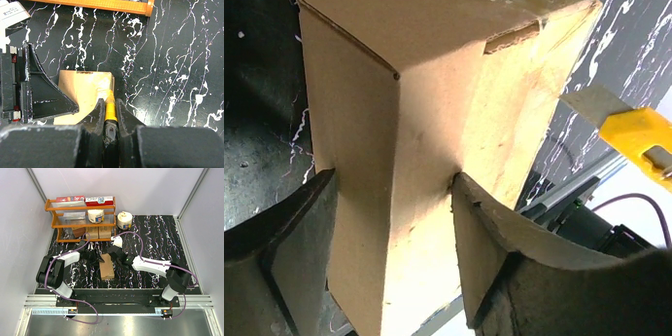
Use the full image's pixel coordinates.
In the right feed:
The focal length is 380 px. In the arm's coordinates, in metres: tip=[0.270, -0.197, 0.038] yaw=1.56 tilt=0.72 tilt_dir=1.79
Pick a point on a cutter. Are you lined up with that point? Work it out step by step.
Cutter: pixel (649, 147)
Going straight down, the gripper lands at: (392, 178)
Error right in the picture ≈ 0.074 m
Error up in the picture ≈ 0.017 m
Picture right, in the arm's axes = (cos(yaw), sin(yaw)) = (cos(1.56), sin(1.56)) = (0.011, 1.000)
Picture up, in the arm's axes = (-sin(yaw), cos(yaw)) = (-1.000, 0.011)
Move = error right × picture right + error up × picture up = 0.074 × (0.011, 1.000) + 0.017 × (-1.000, 0.011) = (-0.016, 0.074) m
New position = tip + move = (0.270, -0.197) + (-0.016, 0.074) = (0.254, -0.123) m
Length of the move = √((-0.016)² + 0.074²) = 0.076 m
Lined up (within 0.02 m)? 0.076 ≥ 0.02, so no
